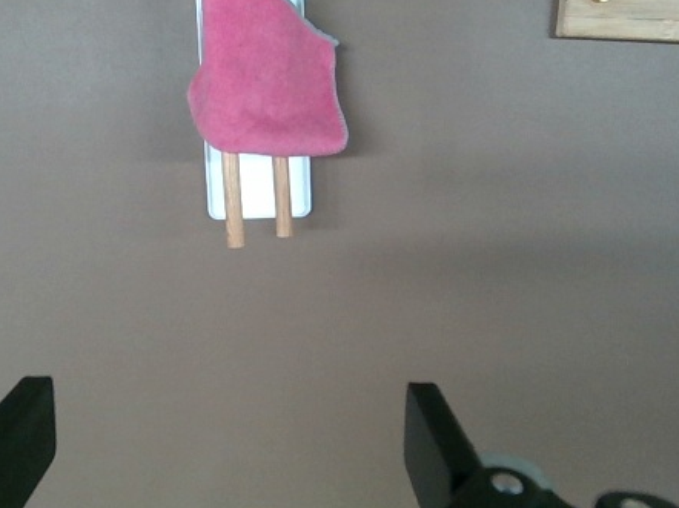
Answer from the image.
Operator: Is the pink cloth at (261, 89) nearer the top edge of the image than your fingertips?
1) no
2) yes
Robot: 2) yes
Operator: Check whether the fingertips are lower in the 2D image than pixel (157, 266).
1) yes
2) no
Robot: 1) yes
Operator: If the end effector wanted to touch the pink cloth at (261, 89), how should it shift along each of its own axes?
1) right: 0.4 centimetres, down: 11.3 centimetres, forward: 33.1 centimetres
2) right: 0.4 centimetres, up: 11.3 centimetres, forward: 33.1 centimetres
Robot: 2) right: 0.4 centimetres, up: 11.3 centimetres, forward: 33.1 centimetres
